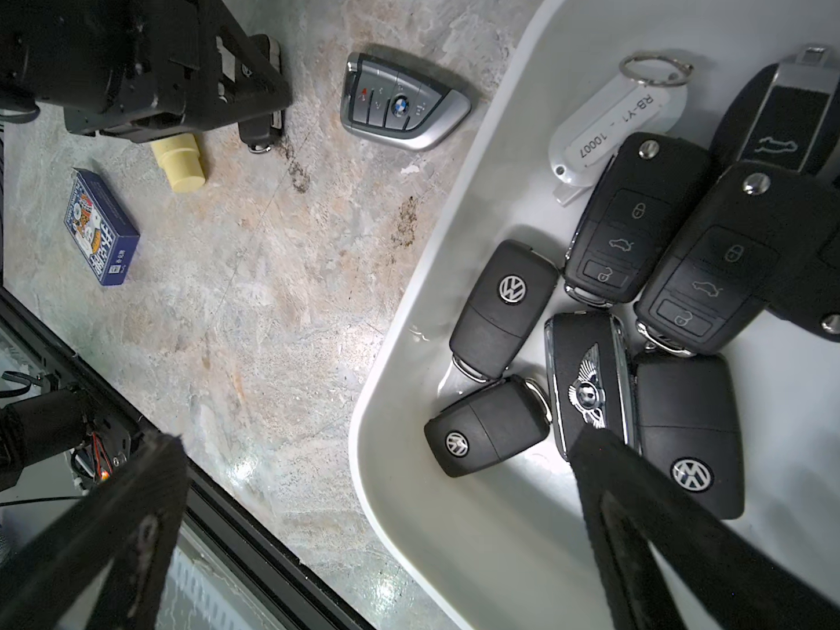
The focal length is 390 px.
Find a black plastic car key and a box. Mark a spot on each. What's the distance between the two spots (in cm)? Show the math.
Black plastic car key: pixel (690, 435), depth: about 15.8 cm
Box: pixel (106, 236), depth: about 35.8 cm
Difference in the image plane: about 38.5 cm
Depth difference = 35.8 - 15.8 = 20.0 cm
Distance = sqrt(difference in the image plane^2 + depth difference^2) = sqrt(38.5^2 + 20.0^2) = 43.4 cm
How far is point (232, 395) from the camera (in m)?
0.307
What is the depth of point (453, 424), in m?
0.211
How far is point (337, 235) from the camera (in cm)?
25.4
